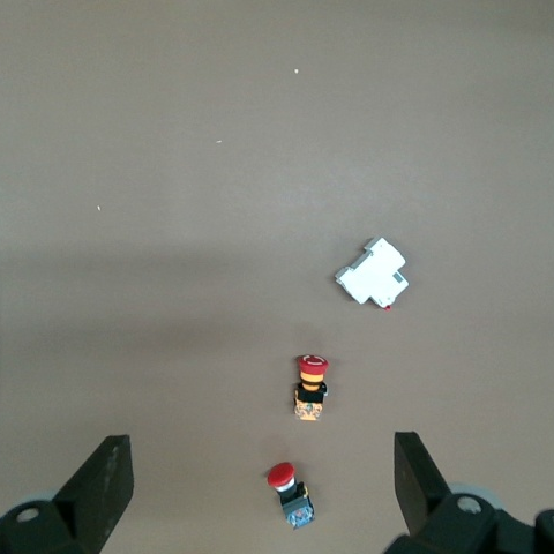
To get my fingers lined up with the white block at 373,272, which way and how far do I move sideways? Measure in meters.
right by 0.113 meters
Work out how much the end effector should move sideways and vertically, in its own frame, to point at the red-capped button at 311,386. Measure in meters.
right by 0.038 meters, down by 0.121 meters
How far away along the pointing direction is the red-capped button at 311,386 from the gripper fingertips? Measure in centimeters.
38.9 centimeters
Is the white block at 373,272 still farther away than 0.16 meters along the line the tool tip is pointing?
yes
